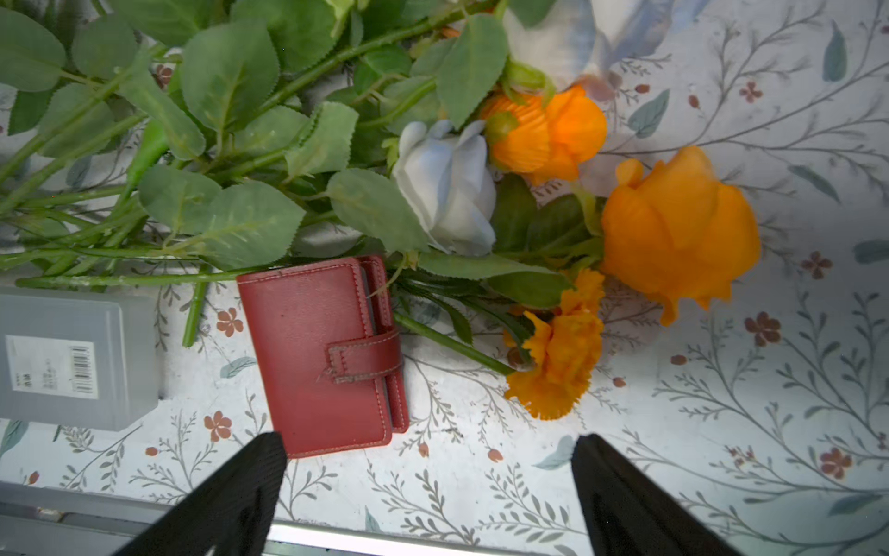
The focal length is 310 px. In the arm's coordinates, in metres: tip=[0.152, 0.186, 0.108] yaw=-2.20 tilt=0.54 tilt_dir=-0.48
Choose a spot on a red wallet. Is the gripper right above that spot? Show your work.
Red wallet: pixel (322, 331)
Spot straight below the gripper: (447, 371)
Error right in the image ≈ -0.067 m
Error up in the image ≈ 0.026 m
Image right, in the arm's axes = (cos(yaw), sin(yaw)) = (cos(-2.20), sin(-2.20)) = (-0.589, -0.808)
Image up, in the arm's axes = (-sin(yaw), cos(yaw)) = (0.808, -0.589)
Move = error right × image right + error up × image up = -0.067 × (-0.589, -0.808) + 0.026 × (0.808, -0.589) = (0.060, 0.039) m
Target = tip + move = (0.152, 0.186) + (0.060, 0.039) = (0.212, 0.225) m
Length of the move = √(0.060² + 0.039²) = 0.072 m
Lined up (within 0.02 m)? 0.072 ≥ 0.02, so no
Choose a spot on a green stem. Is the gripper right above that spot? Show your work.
Green stem: pixel (403, 319)
Spot straight below the gripper: (447, 371)
Error right in the image ≈ -0.026 m
Error up in the image ≈ 0.031 m
Image right, in the arm's axes = (cos(yaw), sin(yaw)) = (cos(-2.20), sin(-2.20)) = (-0.589, -0.808)
Image up, in the arm's axes = (-sin(yaw), cos(yaw)) = (0.808, -0.589)
Move = error right × image right + error up × image up = -0.026 × (-0.589, -0.808) + 0.031 × (0.808, -0.589) = (0.040, 0.003) m
Target = tip + move = (0.152, 0.186) + (0.040, 0.003) = (0.192, 0.189) m
Length of the move = √(0.040² + 0.003²) = 0.040 m
Lined up (within 0.02 m)? 0.040 ≥ 0.02, so no
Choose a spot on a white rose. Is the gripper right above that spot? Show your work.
White rose: pixel (440, 172)
Spot straight below the gripper: (447, 371)
Error right in the image ≈ 0.000 m
Error up in the image ≈ 0.092 m
Image right, in the arm's axes = (cos(yaw), sin(yaw)) = (cos(-2.20), sin(-2.20)) = (-0.589, -0.808)
Image up, in the arm's axes = (-sin(yaw), cos(yaw)) = (0.808, -0.589)
Move = error right × image right + error up × image up = 0.000 × (-0.589, -0.808) + 0.092 × (0.808, -0.589) = (0.074, -0.054) m
Target = tip + move = (0.152, 0.186) + (0.074, -0.054) = (0.226, 0.132) m
Length of the move = √(0.074² + (-0.054)²) = 0.092 m
Lined up (within 0.02 m)? 0.092 ≥ 0.02, so no
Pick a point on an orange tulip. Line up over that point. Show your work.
Orange tulip: pixel (680, 228)
Spot straight below the gripper: (447, 371)
Error right in the image ≈ 0.103 m
Error up in the image ≈ 0.070 m
Image right, in the arm's axes = (cos(yaw), sin(yaw)) = (cos(-2.20), sin(-2.20)) = (-0.589, -0.808)
Image up, in the arm's axes = (-sin(yaw), cos(yaw)) = (0.808, -0.589)
Move = error right × image right + error up × image up = 0.103 × (-0.589, -0.808) + 0.070 × (0.808, -0.589) = (-0.004, -0.124) m
Target = tip + move = (0.152, 0.186) + (-0.004, -0.124) = (0.148, 0.062) m
Length of the move = √((-0.004)² + (-0.124)²) = 0.124 m
Lined up before the move (within 0.02 m)? 0.124 ≥ 0.02, so no
